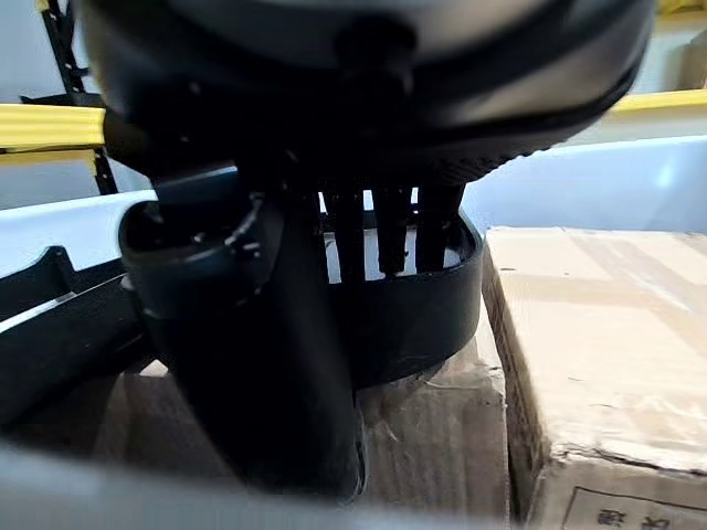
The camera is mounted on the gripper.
> Where along the depth axis is point (246,46), counting from the camera, in centimeters? Roughly is fine. Spell it out.
Five centimetres
> Taking depth into account, what's the distance between point (444,59) and point (78,499), in centimeters? Roughly is fine. Spell it out.
Seventeen centimetres
> Where along the depth axis is point (78,499), counting from the camera, in centimeters? Roughly is fine. Spell it out.
Twelve centimetres
> Length of the straight line joining point (514,33) and point (246,46), in centimeters? Roughly is fine. Spell it out.
Four centimetres
> Give me the range from the camera to point (151,53). Answer in centimeters. Roughly is fine. Spell it out.
Five centimetres
> distance camera point (314,356)
Answer in centimeters. Roughly is fine. Spell it out.
Six centimetres
> How far away from the viewer does point (444,59) sit, in centimeters? Roughly is fine. Spell it out.
Five centimetres
> Less than 9 centimetres from the camera: is that where point (118,86) is? Reply YES or NO.
YES
